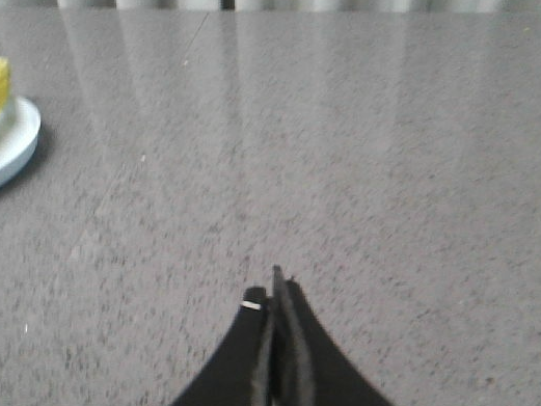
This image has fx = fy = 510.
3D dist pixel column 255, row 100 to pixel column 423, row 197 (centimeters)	18
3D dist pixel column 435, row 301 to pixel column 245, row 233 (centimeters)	11
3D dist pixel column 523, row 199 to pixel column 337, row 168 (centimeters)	12
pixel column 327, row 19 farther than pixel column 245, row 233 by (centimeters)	34
